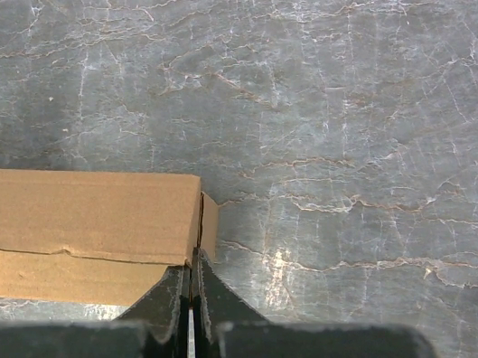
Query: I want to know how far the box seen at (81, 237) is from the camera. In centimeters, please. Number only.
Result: 14.0
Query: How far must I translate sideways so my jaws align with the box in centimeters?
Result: left 4.3
